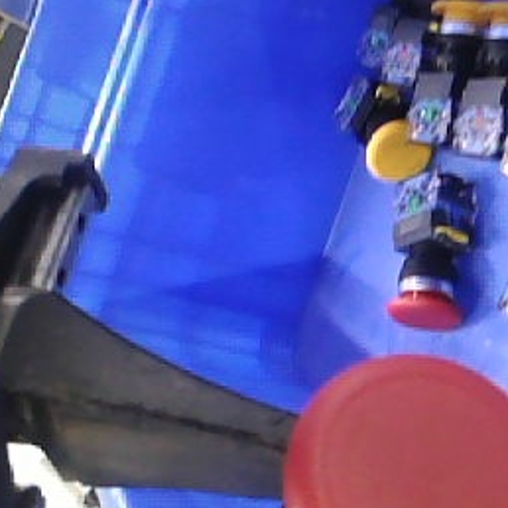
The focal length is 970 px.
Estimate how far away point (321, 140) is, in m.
0.62
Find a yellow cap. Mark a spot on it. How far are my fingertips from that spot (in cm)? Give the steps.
Where the fingertips would meet: pixel (306, 424), depth ~ 11.7 cm
Yellow cap: pixel (394, 160), depth ~ 52.8 cm
Ahead = object depth - fingertip depth = 52.8 - 11.7 = 41.1 cm
Right of the fingertips ~ 5.9 cm
Down from the fingertips ~ -3.1 cm
Straight-line distance = sqrt(ahead**2 + right**2 + down**2) = sqrt(41.1**2 + 5.9**2 + (-3.1)**2) = 41.6 cm
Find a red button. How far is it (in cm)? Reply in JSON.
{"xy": [420, 495], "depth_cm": 12.8}
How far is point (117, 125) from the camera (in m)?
0.57
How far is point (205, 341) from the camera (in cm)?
60.5
